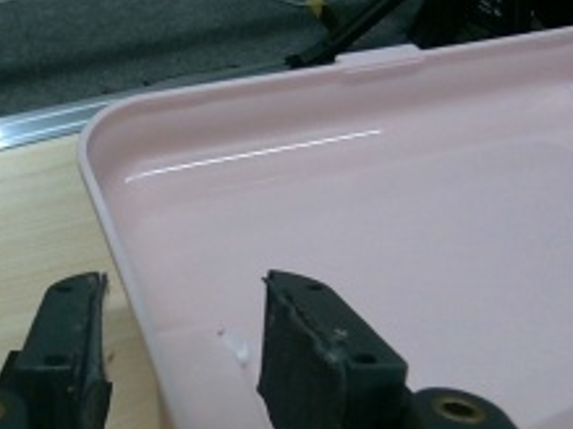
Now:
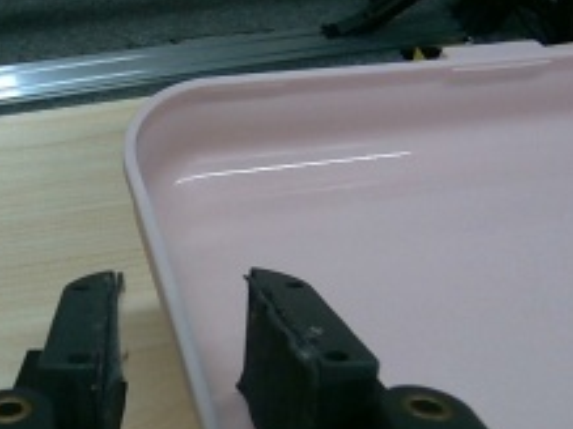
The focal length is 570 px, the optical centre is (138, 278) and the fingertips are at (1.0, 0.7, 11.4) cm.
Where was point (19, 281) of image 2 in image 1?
[12, 291]
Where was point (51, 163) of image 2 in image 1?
[32, 190]
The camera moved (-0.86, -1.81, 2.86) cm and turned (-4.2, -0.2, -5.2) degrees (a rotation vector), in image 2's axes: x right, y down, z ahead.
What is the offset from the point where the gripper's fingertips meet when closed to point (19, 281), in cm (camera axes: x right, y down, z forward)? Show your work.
In image 1: (12, 291)
Lens distortion: small
Without the rotation = (12, 291) rotated by (4.2, 0.2, 5.2) degrees = (15, 238)
Shift in y = 238 - 281 = -43 px
Pixels from centre = 238 - 278 = -40 px
Depth = (focal length · move down - pixels from centre · move ahead) / shift = (570 · (-1.81) - (-40) · 2.86) / (-43) = (-1031.7 - (-114.4)) / (-43) = -917.3 / (-43) = 21.3 cm
Right of the camera = (x - centre x) · depth / focal length = (19 - 138) · 21.3 / 570 = -4.4 cm
Down from the camera = (y - centre y) · depth / focal length = (281 - 278) · 21.3 / 570 = 0.1 cm
Offset = (right, down, depth) - fingertips = (-4.4, 0.1, 21.3) - (1.0, 0.7, 11.4) = (-5.4, -0.6, 9.9) cm
If I closed now, would that point be between the fingertips? no
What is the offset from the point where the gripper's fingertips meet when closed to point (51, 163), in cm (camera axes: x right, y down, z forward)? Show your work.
In image 1: (32, 190)
Lens distortion: small
Without the rotation = (32, 190) rotated by (4.2, 0.2, 5.2) degrees = (43, 137)
Shift in y = 137 - 163 = -26 px
Pixels from centre = 137 - 278 = -141 px
Depth = (focal length · move down - pixels from centre · move ahead) / shift = (570 · (-1.81) - (-141) · 2.86) / (-26) = (-1031.7 - (-403.26)) / (-26) = -628.44 / (-26) = 24.2 cm
Right of the camera = (x - centre x) · depth / focal length = (51 - 138) · 24.2 / 570 = -3.7 cm
Down from the camera = (y - centre y) · depth / focal length = (163 - 278) · 24.2 / 570 = -4.9 cm
Offset = (right, down, depth) - fingertips = (-3.7, -4.9, 24.2) - (1.0, 0.7, 11.4) = (-4.7, -5.6, 12.8) cm
If I closed now, would that point be between the fingertips? no
